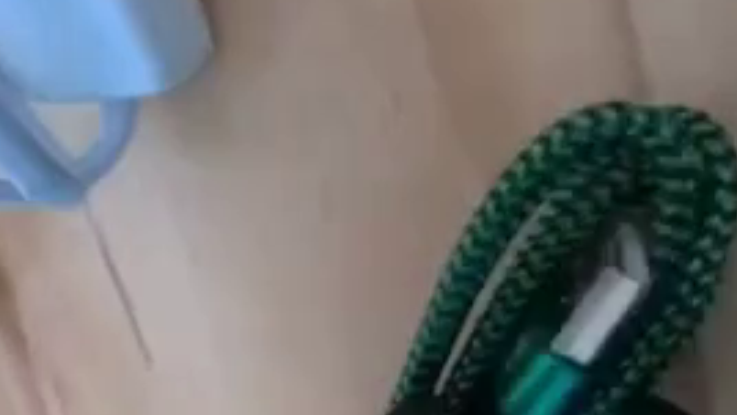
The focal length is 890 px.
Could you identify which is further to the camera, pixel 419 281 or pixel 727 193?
pixel 419 281

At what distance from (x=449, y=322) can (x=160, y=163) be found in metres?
0.05

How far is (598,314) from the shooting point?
0.10 meters

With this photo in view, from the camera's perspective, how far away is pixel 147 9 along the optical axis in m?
0.11

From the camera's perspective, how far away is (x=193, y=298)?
13.8 cm

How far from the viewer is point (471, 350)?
0.349 ft

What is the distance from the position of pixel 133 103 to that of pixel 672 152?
0.07m

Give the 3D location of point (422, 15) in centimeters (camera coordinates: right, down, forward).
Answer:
(0.7, -2.3, 11.0)

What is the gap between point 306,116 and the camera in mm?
121

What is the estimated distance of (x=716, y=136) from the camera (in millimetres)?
90

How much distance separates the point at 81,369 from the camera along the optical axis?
155 millimetres

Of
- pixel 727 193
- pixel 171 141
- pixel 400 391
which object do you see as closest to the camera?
pixel 727 193

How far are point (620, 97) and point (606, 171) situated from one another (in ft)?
0.03

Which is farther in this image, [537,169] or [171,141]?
[171,141]

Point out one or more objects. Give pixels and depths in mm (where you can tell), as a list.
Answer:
- folded green braided USB cable [603, 254]
- plug [603, 314]: 95 mm

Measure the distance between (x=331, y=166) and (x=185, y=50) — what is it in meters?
0.02

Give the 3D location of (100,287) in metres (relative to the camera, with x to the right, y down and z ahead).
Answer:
(-0.043, 0.013, 0.147)

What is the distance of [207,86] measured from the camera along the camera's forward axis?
127mm
